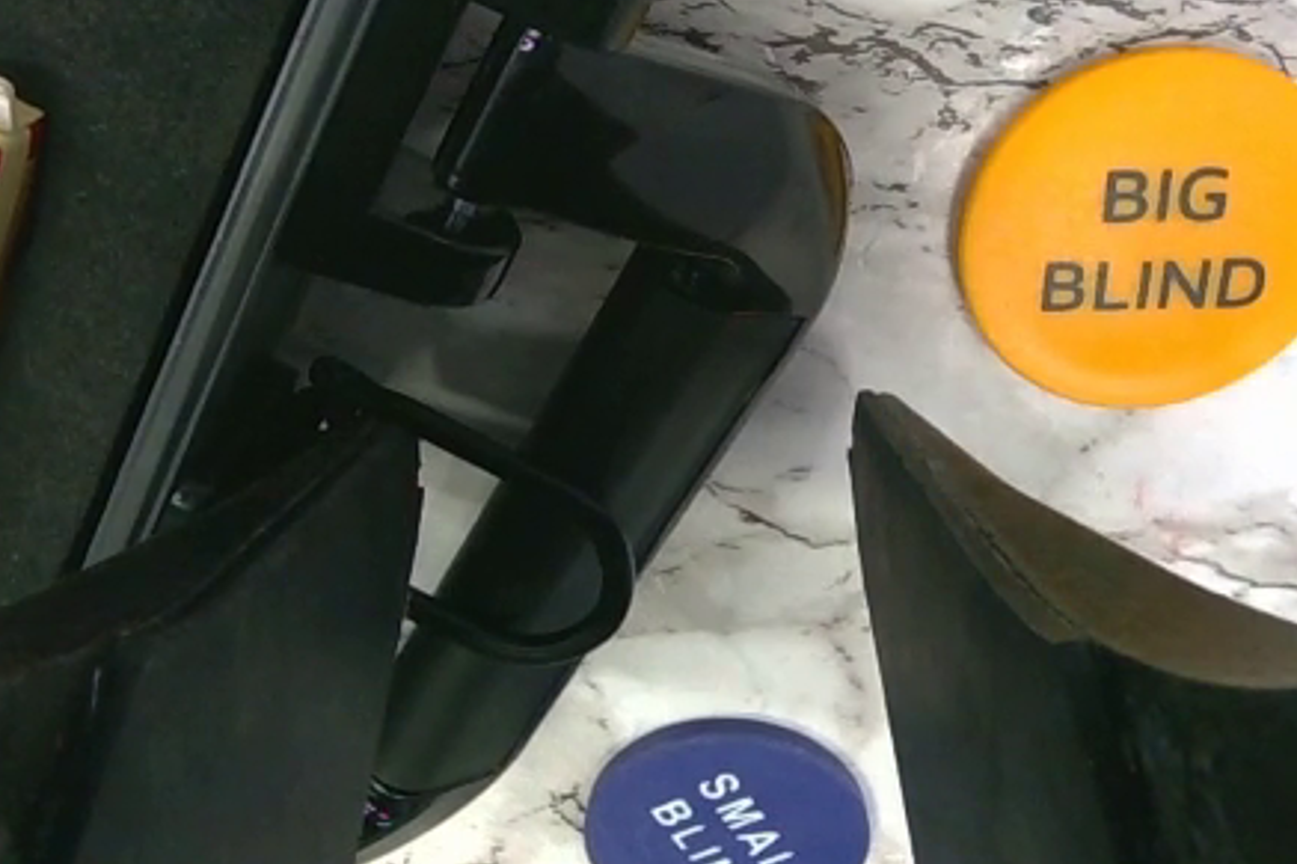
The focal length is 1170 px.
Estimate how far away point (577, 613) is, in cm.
14.9
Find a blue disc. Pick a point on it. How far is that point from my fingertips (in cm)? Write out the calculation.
Where the fingertips would meet: at (631, 422), depth ≈ 14.9 cm
Blue disc: at (731, 826), depth ≈ 19.4 cm
Forward = object depth - fingertip depth = 19.4 - 14.9 = 4.5 cm
Right of the fingertips ≈ 1.5 cm
Down from the fingertips ≈ 7.4 cm
Total distance = √(forward² + right² + down²) = √(4.5² + 1.5² + 7.4²) = 8.8 cm
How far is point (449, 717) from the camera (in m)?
0.159
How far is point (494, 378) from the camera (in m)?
0.162
